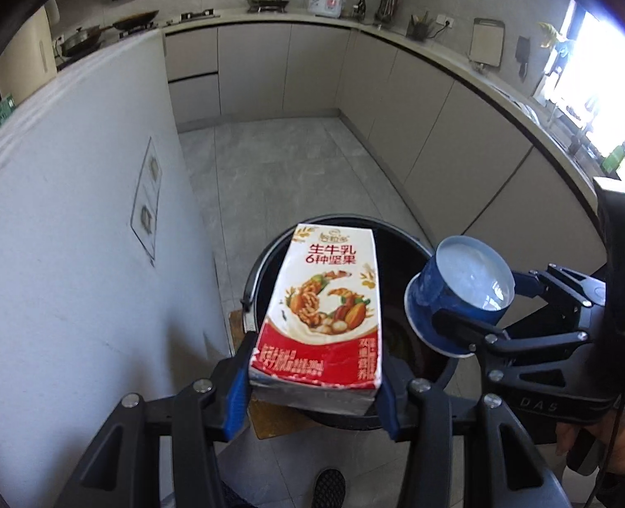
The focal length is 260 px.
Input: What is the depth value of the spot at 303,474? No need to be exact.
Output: about 60 centimeters
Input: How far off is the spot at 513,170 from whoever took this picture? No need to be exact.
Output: about 62 centimeters
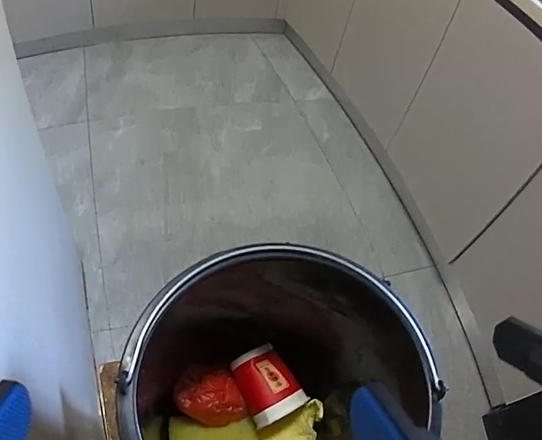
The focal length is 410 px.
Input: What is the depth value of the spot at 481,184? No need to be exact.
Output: about 96 centimeters
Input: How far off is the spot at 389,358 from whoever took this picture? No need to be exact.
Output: about 33 centimeters
